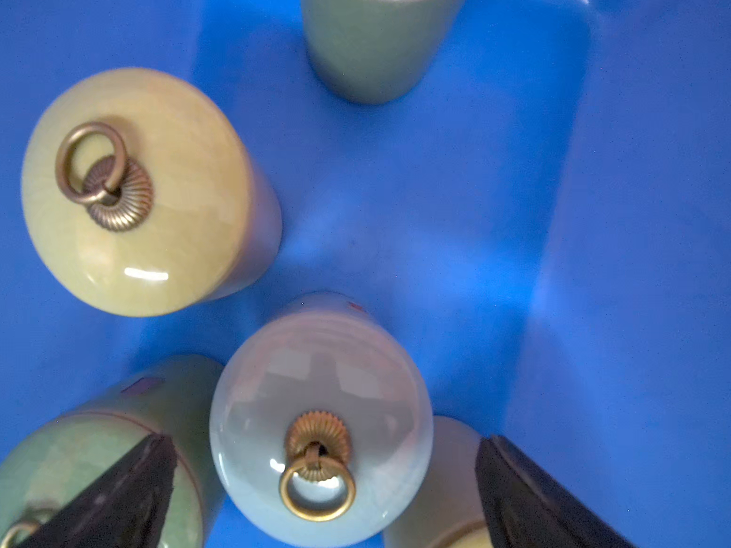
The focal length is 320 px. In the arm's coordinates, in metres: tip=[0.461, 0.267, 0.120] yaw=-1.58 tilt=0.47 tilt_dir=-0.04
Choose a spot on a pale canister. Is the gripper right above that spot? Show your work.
Pale canister: pixel (315, 374)
Going straight down, the gripper lands at: (333, 439)
Error right in the image ≈ -0.006 m
Error up in the image ≈ 0.020 m
Image right, in the arm's axes = (cos(yaw), sin(yaw)) = (cos(-1.58), sin(-1.58)) = (-0.009, -1.000)
Image up, in the arm's axes = (-sin(yaw), cos(yaw)) = (1.000, -0.009)
Move = error right × image right + error up × image up = -0.006 × (-0.009, -1.000) + 0.020 × (1.000, -0.009) = (0.020, 0.006) m
Target = tip + move = (0.461, 0.267) + (0.020, 0.006) = (0.481, 0.273) m
Length of the move = √(0.020² + 0.006²) = 0.021 m
Lined up (within 0.02 m)? 0.021 ≥ 0.02, so no
